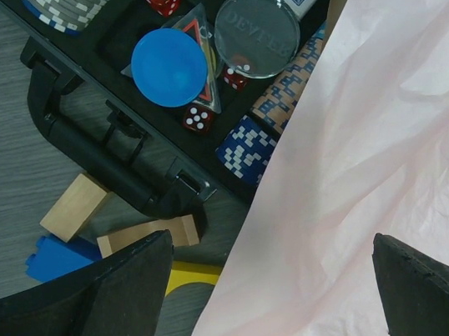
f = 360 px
> Suppose the gripper picks items starting from the bottom of the frame and working up. Which of the wooden block seen at (82, 200) or the yellow block seen at (188, 273) does it pick second?
The wooden block.
> If the gripper must avoid moving toward the wooden block seen at (82, 200), should it shift right or left in the camera image?
Right.
> Which way would a fan aimed from the wooden block seen at (82, 200) at the yellow block seen at (188, 273) push the air, left or right as seen by the camera?
Right.
> Starting a slow downward pan at the top of the picture, which would a viewer see before the other: the yellow block seen at (188, 273) or the wooden block seen at (82, 200)?
The wooden block.
